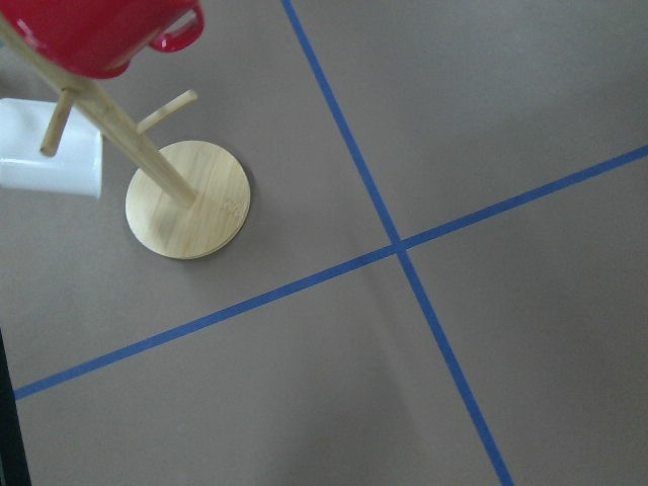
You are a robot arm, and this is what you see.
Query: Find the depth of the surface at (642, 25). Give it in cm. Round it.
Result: 50 centimetres.
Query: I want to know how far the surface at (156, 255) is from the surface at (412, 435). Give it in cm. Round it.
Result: 30 centimetres.
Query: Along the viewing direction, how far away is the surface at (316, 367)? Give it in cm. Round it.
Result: 43 centimetres.
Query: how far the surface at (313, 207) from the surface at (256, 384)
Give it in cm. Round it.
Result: 18 centimetres.
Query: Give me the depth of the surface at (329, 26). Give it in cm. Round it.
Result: 53 centimetres.
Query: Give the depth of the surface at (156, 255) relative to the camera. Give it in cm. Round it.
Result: 47 centimetres.
